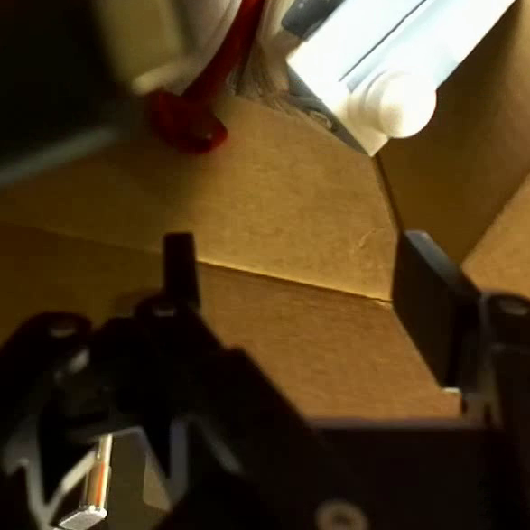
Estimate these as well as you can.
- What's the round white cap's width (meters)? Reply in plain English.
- Around 0.027 m across.
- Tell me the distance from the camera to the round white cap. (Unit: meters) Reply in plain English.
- Its depth is about 0.251 m.
